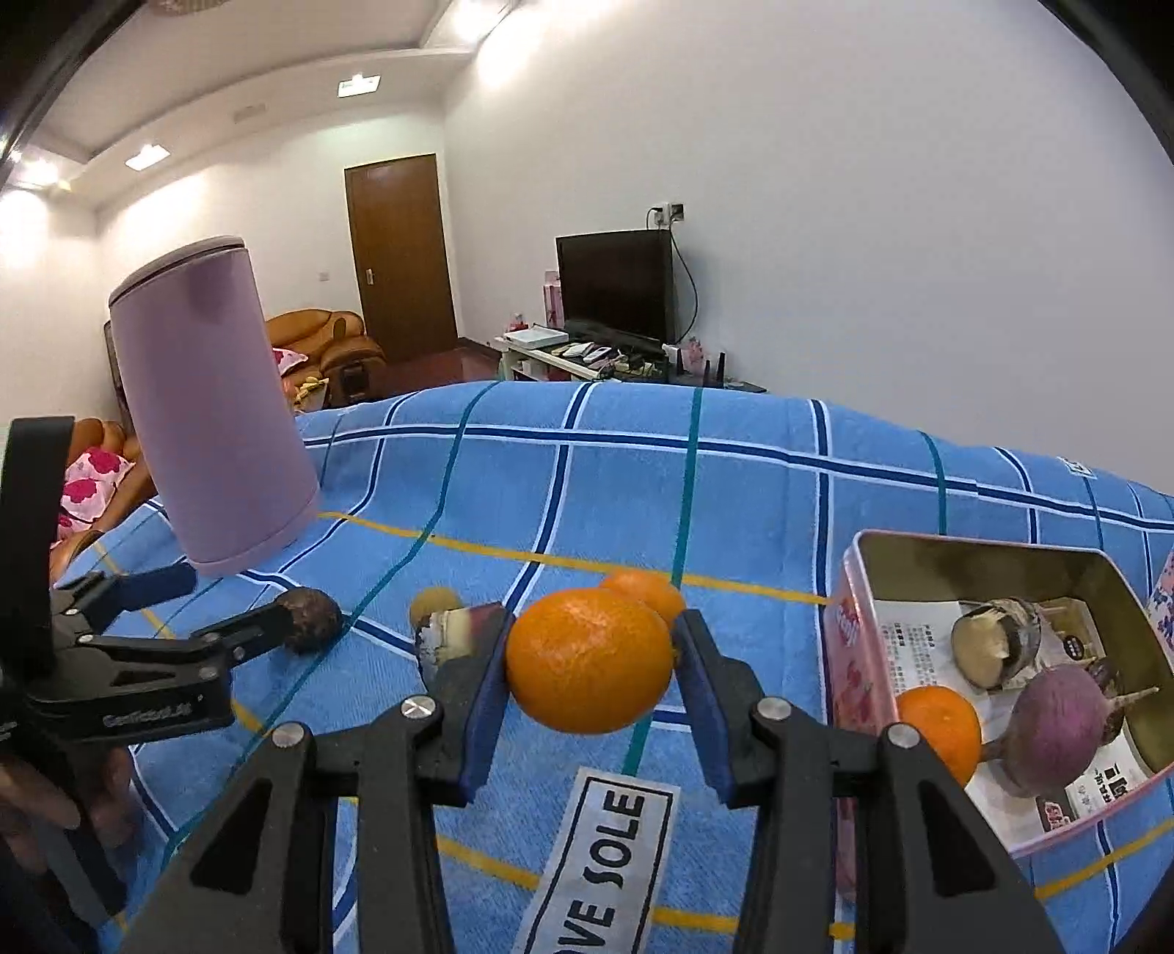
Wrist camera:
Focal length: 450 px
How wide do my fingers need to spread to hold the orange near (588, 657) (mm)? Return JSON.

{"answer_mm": 38}

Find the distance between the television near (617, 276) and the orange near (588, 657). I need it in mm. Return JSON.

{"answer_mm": 1884}

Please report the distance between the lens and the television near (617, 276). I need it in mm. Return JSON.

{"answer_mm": 1697}

